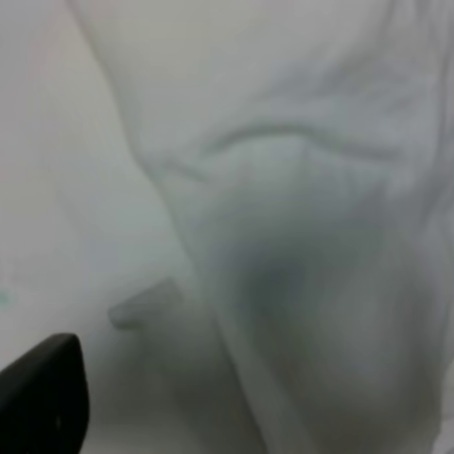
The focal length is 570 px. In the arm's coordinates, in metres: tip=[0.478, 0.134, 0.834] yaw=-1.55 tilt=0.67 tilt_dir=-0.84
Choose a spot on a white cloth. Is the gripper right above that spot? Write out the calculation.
White cloth: pixel (315, 139)
Where the gripper would land: (132, 312)
Offset right in the picture ~ 0.085 m
Offset up in the picture ~ 0.072 m
Picture right, in the arm's axes = (cos(yaw), sin(yaw)) = (cos(-1.55), sin(-1.55)) = (0.021, -1.000)
Picture up, in the arm's axes = (-sin(yaw), cos(yaw)) = (1.000, 0.021)
Move = offset right * picture right + offset up * picture up = 0.085 * (0.021, -1.000) + 0.072 * (1.000, 0.021) = (0.074, -0.083) m
Target = tip + move = (0.478, 0.134) + (0.074, -0.083) = (0.552, 0.051) m
Distance to move = sqrt(0.074**2 + (-0.083)**2) = 0.111 m
Lined up (within 0.02 m)? 0.111 >= 0.02, so no
